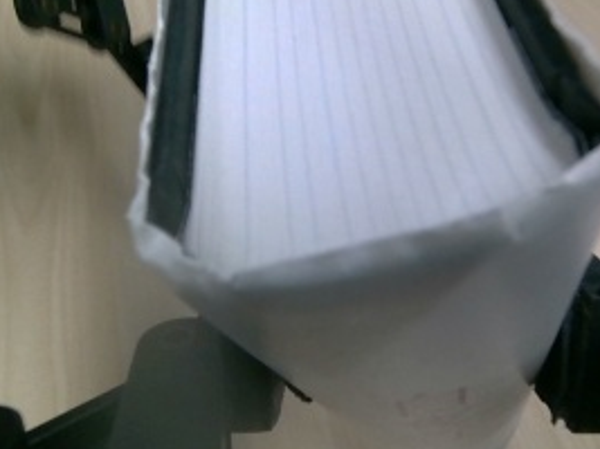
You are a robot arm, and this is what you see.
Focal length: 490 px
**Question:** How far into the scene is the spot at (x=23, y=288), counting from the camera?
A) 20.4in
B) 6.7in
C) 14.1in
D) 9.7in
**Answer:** D

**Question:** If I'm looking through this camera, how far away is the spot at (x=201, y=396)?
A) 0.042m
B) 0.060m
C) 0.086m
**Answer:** B

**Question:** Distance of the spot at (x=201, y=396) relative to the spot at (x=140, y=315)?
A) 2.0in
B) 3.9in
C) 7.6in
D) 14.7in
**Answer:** C

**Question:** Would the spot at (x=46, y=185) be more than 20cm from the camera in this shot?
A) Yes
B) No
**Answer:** A

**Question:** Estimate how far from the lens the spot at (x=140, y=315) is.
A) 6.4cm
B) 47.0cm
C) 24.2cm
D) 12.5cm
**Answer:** C

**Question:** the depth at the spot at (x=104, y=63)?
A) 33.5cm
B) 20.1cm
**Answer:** A

